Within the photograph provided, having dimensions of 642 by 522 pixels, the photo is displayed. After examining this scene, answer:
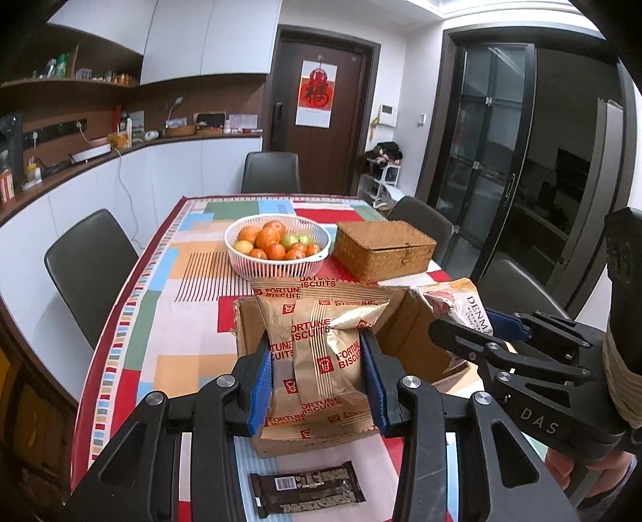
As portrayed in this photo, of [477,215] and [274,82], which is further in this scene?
[274,82]

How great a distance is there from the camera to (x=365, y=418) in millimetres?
100

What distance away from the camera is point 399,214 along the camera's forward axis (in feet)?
3.201

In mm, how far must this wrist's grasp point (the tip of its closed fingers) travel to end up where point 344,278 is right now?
456

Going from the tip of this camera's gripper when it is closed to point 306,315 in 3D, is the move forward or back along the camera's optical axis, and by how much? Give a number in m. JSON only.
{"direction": "back", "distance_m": 0.031}

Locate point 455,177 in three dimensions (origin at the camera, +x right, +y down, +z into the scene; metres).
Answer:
(1.025, -0.713, 1.532)

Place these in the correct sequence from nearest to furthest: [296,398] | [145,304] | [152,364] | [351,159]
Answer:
[296,398] → [152,364] → [145,304] → [351,159]

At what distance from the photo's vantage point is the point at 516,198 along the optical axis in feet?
3.508

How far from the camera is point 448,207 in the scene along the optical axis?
1.669 meters

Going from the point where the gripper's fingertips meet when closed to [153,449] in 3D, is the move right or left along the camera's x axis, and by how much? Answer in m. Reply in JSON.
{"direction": "left", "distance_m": 0.044}

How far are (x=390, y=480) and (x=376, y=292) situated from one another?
0.287 meters

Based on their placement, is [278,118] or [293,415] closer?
[293,415]

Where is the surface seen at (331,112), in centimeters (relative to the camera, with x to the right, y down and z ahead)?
(12.6, -152.2, 197.9)

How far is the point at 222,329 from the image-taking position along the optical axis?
1.335ft

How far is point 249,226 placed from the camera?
623 mm

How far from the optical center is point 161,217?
1.679 meters

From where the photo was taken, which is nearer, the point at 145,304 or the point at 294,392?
the point at 294,392

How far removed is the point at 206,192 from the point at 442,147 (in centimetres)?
186.4

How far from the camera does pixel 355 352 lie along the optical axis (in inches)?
3.91

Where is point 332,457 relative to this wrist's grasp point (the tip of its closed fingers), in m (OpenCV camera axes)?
(0.018, 0.198, 0.118)

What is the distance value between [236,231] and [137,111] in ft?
6.376

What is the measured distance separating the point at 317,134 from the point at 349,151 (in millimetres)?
363

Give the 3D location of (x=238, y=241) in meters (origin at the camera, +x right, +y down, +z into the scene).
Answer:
(-0.195, -0.079, 0.585)

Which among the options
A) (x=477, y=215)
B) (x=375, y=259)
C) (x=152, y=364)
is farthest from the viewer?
(x=477, y=215)

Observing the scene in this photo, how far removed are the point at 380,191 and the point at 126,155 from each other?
199.5cm

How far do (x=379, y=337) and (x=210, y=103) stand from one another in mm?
2093

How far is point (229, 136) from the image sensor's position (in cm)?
152.1
